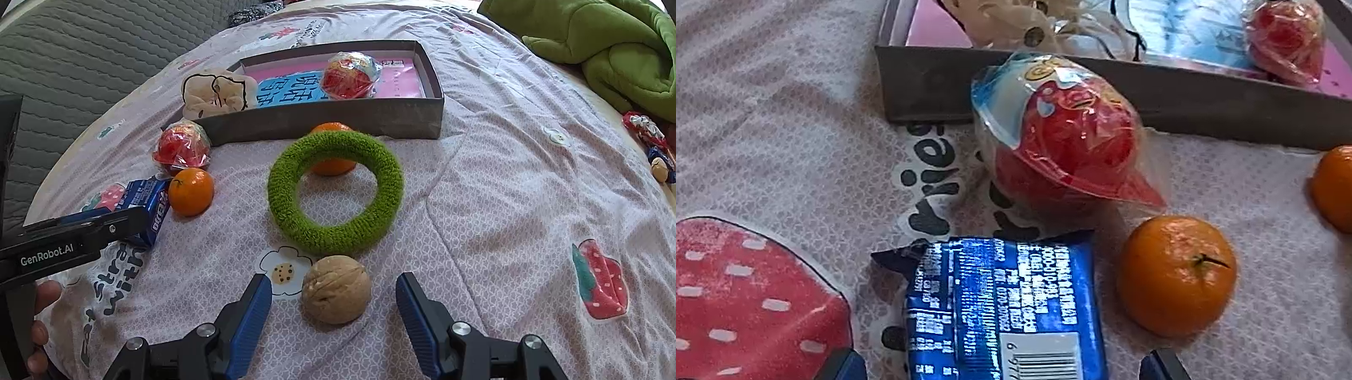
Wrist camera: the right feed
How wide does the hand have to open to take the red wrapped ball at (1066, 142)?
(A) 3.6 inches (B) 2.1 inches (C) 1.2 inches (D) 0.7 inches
B

